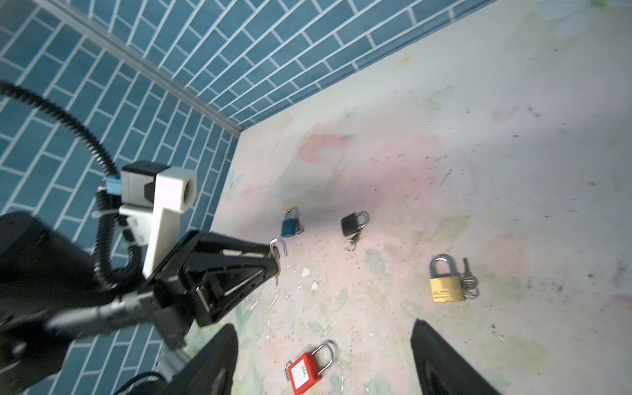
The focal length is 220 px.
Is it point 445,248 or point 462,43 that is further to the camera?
point 462,43

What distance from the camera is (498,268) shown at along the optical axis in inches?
10.11

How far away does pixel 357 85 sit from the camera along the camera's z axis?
525 millimetres

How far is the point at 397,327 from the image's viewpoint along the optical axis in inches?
11.91

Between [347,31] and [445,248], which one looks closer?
[445,248]

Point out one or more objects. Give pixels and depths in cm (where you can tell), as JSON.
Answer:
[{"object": "red padlock", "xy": [304, 371], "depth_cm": 34.3}, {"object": "black padlock", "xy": [352, 224], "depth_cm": 38.8}, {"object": "blue padlock", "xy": [289, 225], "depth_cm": 49.1}, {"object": "held padlock", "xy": [276, 252]}]

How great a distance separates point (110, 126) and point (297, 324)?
28.96 inches

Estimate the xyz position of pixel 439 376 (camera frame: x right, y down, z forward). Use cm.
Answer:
(3.8, 5.1, 7.2)

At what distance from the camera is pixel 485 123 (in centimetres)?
31.9

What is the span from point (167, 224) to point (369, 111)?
41.9 centimetres

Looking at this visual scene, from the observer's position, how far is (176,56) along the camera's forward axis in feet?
2.155

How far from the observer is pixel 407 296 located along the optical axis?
307 mm

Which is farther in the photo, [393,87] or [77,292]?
[393,87]

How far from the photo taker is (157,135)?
2.372 feet

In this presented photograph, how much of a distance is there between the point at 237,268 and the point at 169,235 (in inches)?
2.55

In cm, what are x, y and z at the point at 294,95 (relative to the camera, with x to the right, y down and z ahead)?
(-8.7, -33.1, 70.5)

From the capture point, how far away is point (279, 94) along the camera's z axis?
0.713 meters

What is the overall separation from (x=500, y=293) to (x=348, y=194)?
0.262 meters
